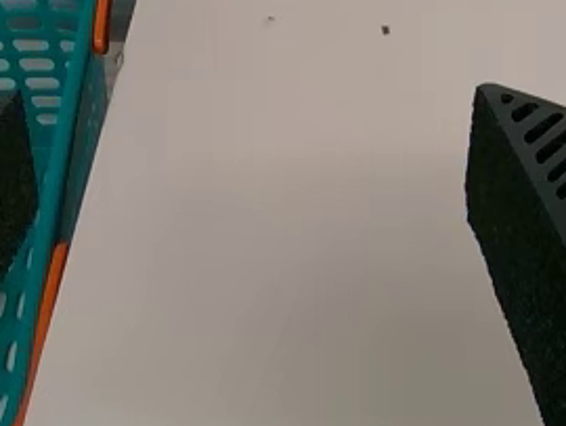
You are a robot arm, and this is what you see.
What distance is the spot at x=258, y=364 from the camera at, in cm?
Looks like 30.8cm.
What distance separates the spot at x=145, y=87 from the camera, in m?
That's 0.382m.
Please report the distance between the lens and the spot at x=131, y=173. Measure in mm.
Roughly 355mm from the viewpoint.
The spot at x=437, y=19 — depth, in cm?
Looks like 40.3cm.
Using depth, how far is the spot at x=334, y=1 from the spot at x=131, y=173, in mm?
141mm or so.
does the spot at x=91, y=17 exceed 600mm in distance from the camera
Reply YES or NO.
NO
